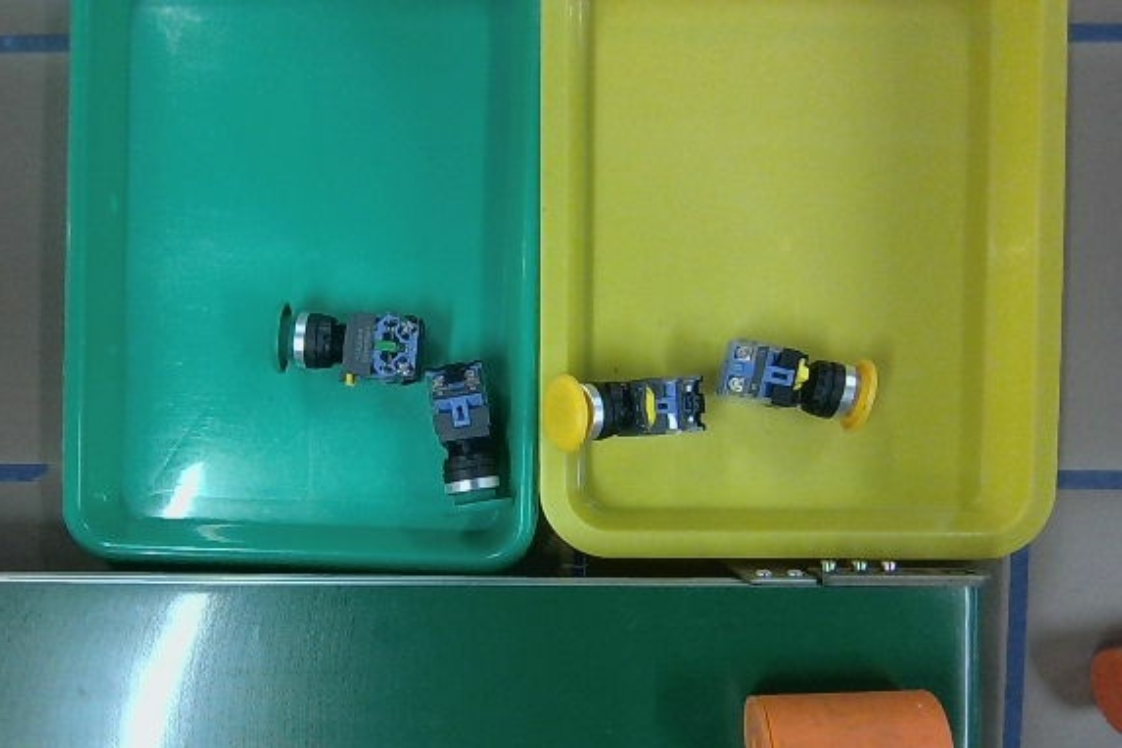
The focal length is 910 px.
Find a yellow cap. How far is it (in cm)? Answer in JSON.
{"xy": [566, 402], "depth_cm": 44.7}
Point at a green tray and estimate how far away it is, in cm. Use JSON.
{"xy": [320, 155], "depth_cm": 49.6}
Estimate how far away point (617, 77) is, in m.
0.488
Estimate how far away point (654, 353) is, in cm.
49.6
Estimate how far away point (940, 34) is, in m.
0.482
